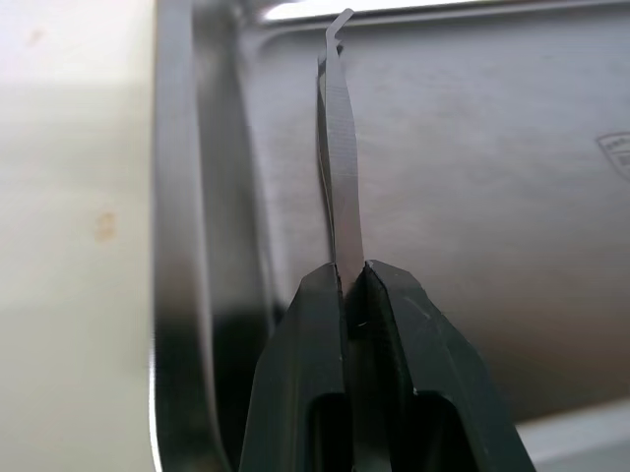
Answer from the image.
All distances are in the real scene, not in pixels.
What's the straight distance from point [424, 168] over to point [72, 457]?

12.6 centimetres.

How far from the camera would you say point [580, 164] is?

13.1 centimetres.

How much farther from the viewer is point [274, 23] than point [424, 168]?

2.8 centimetres.

